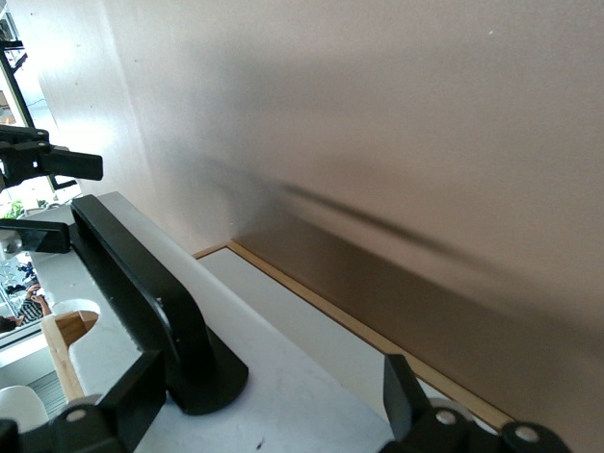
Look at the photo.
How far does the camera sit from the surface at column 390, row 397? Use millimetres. About 135mm.
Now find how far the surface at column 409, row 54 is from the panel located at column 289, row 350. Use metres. It's about 0.158m.
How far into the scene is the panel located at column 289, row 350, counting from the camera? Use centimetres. It's roughly 16.8cm from the lens.
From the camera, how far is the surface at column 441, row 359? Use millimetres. Estimated at 250mm.
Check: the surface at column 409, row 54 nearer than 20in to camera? yes
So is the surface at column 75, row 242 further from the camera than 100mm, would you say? yes
